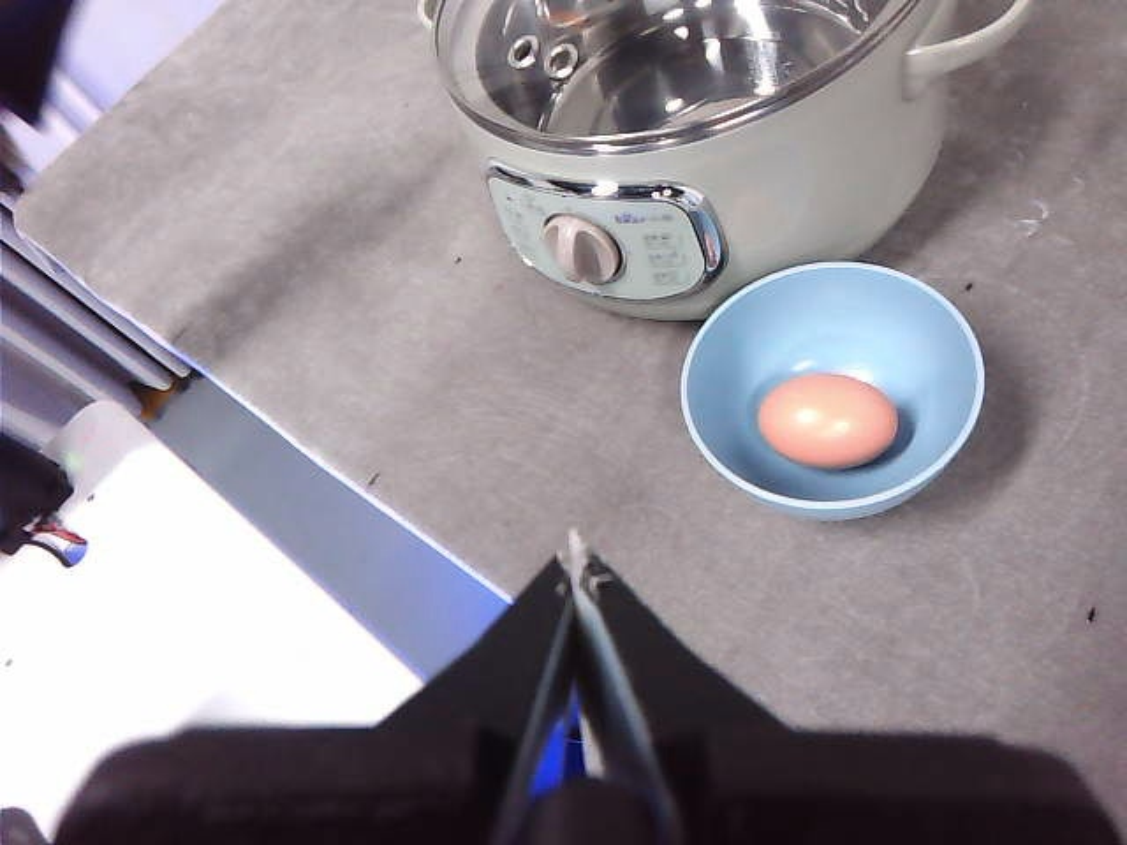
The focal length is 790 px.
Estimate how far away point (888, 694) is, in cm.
31.8
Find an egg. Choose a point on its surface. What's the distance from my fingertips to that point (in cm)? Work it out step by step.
Where the fingertips would meet: pixel (576, 573), depth ≈ 13.4 cm
Egg: pixel (826, 421), depth ≈ 34.5 cm
Forward = object depth - fingertip depth = 34.5 - 13.4 = 21.1 cm
Right of the fingertips ≈ 10.8 cm
Down from the fingertips ≈ -2.5 cm
Distance = sqrt(forward^2 + right^2 + down^2) = sqrt(21.1^2 + 10.8^2 + (-2.5)^2) = 23.8 cm
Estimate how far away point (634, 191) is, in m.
0.333
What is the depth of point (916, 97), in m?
0.336
